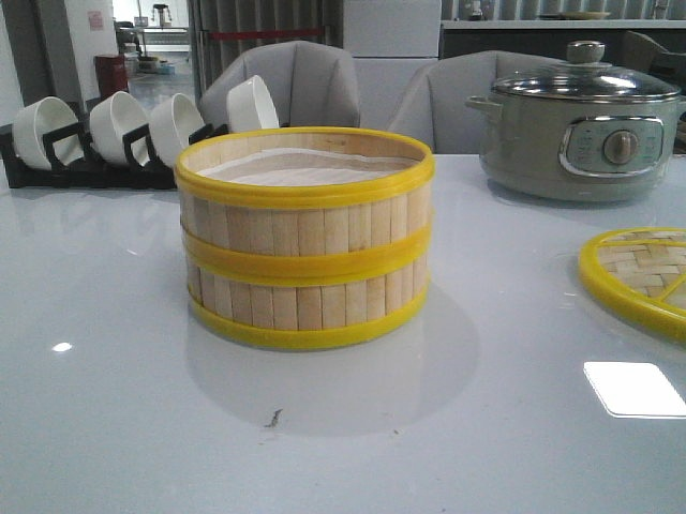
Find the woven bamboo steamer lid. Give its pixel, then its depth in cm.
(642, 270), 45.9 cm
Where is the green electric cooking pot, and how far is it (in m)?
(566, 149), 0.642 m
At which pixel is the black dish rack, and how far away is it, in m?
(70, 164), 0.844 m
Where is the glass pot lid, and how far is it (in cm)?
(585, 73), 69.8 cm
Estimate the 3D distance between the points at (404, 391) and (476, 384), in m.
0.051
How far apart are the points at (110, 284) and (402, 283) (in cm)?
28.7
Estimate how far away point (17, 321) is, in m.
0.447
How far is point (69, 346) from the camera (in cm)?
41.2
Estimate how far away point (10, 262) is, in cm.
55.1
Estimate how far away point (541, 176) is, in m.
0.671
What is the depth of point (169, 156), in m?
0.741
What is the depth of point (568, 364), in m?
0.388
